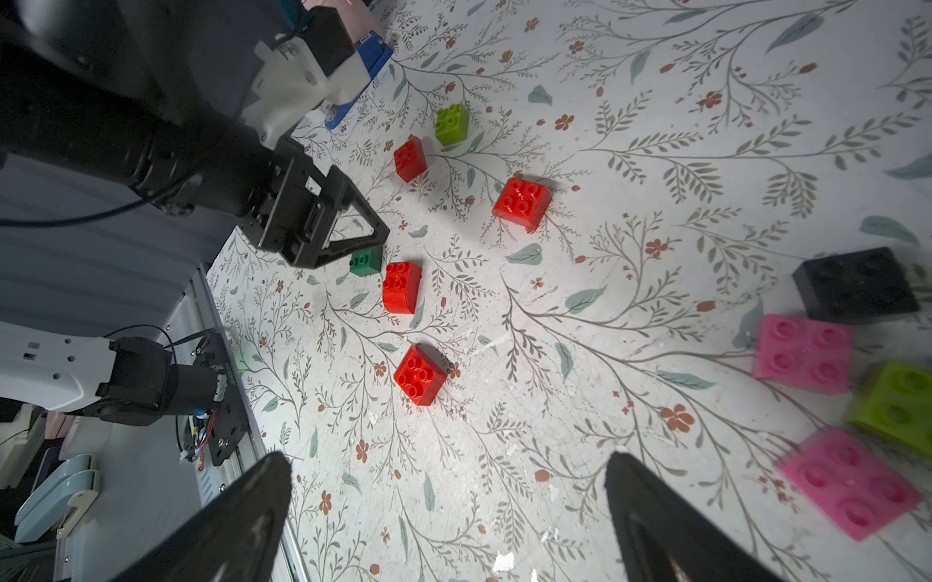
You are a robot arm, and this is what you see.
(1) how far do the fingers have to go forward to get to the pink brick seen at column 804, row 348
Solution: 7.4 cm
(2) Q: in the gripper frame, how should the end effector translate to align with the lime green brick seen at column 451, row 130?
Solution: 0.3 cm to the left, 7.0 cm up
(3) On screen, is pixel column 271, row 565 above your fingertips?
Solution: no
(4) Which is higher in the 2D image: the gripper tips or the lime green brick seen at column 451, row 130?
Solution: the lime green brick seen at column 451, row 130
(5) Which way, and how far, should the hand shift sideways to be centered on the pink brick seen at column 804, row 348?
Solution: 17.8 cm to the right
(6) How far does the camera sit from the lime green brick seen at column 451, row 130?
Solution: 36.0 cm
